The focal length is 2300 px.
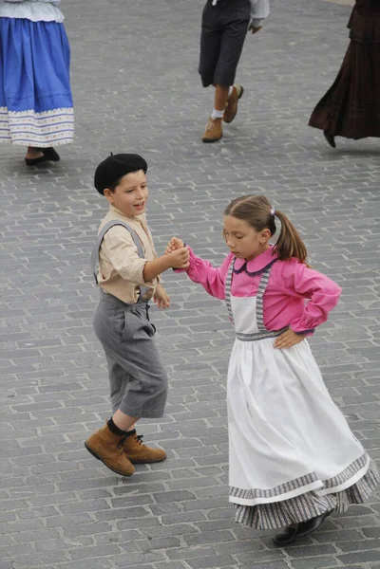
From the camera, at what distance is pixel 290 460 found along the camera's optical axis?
28.1ft

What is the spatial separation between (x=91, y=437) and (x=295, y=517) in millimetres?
1673

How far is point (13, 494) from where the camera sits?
388 inches

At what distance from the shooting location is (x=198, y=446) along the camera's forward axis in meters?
10.7

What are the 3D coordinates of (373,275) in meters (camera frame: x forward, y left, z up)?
(14.70, -1.18, 0.06)

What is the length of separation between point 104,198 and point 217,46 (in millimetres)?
2860

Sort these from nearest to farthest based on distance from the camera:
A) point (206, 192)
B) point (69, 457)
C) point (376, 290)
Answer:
point (69, 457) → point (376, 290) → point (206, 192)

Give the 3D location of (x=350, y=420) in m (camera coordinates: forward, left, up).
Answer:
(11.05, -0.77, -0.66)

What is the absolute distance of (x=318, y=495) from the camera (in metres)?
8.72

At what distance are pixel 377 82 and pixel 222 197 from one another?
2451 millimetres

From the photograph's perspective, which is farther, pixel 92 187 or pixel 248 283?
pixel 92 187

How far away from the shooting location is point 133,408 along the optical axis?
387 inches

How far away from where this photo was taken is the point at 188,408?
1138 centimetres

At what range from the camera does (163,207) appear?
17.3m

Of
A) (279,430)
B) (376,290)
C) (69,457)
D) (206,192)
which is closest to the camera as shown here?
(279,430)

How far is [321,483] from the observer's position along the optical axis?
28.3 feet

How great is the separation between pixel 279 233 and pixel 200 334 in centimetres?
443

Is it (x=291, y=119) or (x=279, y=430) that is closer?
(x=279, y=430)

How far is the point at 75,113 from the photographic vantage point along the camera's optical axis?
74.1 ft

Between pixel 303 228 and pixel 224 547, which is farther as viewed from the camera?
pixel 303 228

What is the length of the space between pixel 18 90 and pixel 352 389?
24.9 ft

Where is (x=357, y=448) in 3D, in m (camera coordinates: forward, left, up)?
(9.00, -0.66, -0.64)

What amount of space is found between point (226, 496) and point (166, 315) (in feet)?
13.0
